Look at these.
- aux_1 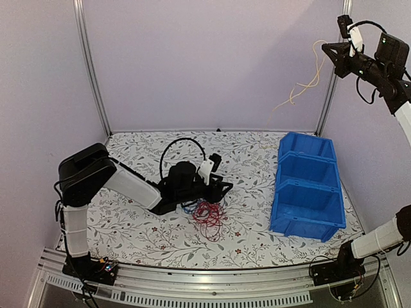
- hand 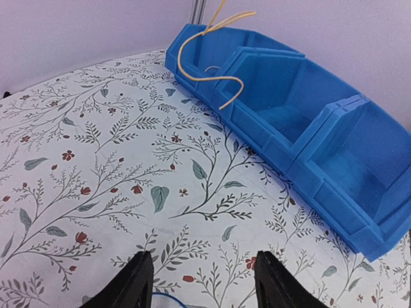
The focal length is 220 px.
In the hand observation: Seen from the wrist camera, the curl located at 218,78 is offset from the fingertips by 2.0 cm to the right.
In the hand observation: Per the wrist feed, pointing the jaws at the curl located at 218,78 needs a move up.
